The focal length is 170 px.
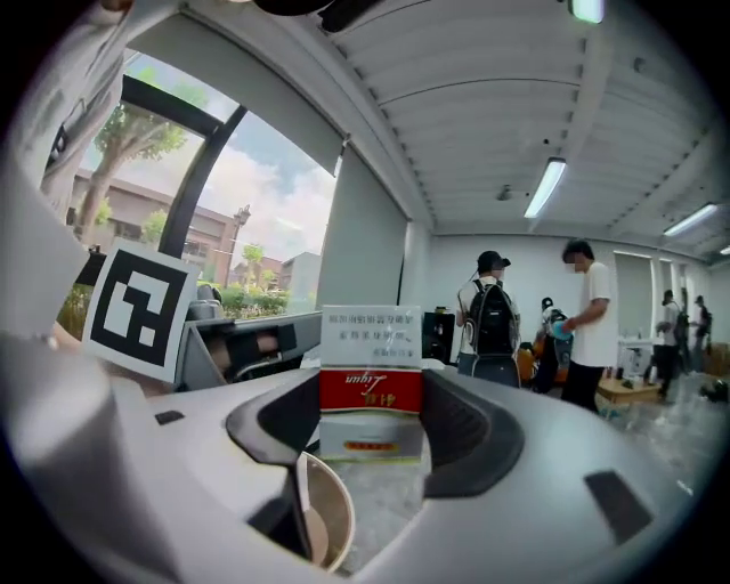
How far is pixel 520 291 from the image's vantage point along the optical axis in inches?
104.27

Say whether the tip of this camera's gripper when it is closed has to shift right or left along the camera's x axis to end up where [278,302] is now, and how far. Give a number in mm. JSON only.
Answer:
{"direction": "left", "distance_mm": 561}

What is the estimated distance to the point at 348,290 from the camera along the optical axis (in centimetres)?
154.9

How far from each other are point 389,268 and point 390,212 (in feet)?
2.53

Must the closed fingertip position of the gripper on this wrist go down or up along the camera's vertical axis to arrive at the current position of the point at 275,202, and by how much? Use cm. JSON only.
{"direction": "up", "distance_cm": 56.9}

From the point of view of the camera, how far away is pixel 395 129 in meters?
1.45

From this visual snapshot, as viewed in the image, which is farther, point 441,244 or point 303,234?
point 441,244

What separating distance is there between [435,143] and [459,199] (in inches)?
47.64

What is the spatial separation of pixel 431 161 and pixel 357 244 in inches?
59.03

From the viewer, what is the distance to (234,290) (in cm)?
77.7

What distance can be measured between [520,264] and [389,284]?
2.71 meters

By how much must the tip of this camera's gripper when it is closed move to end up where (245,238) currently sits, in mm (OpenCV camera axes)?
(-659, -315, 691)

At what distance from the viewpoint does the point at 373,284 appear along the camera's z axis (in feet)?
6.35

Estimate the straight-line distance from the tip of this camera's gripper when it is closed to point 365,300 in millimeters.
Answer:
1702

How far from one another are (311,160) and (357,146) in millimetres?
632

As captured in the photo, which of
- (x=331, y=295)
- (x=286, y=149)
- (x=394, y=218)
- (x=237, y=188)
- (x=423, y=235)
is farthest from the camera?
(x=423, y=235)

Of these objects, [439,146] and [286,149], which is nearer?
[286,149]

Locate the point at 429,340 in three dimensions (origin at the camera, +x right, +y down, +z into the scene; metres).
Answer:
(1.010, 0.891, 2.744)

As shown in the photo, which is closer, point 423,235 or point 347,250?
point 347,250

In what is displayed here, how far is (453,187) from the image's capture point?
2247 millimetres

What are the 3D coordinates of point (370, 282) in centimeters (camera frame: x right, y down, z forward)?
(0.9, -5.7, 187.7)

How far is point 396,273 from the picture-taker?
251.8 centimetres

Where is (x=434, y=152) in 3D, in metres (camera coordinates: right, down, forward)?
(0.768, -1.608, 1.671)

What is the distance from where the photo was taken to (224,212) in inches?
26.62

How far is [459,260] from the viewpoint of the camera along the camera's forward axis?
3346 mm

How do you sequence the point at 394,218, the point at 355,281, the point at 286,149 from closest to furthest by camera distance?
the point at 286,149, the point at 355,281, the point at 394,218

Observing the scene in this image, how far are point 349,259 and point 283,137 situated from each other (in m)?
1.07
